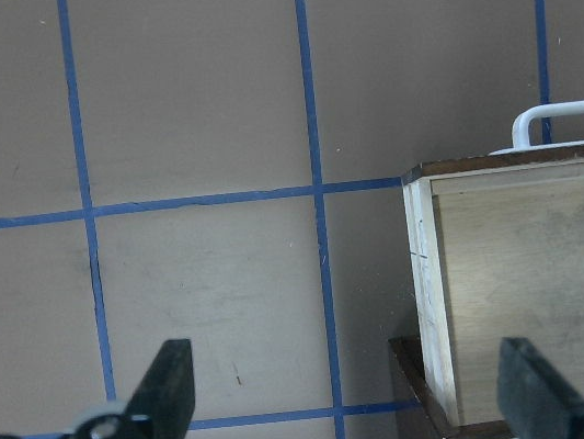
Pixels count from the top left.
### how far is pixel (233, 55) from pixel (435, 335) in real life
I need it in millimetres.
333

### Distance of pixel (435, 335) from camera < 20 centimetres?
No

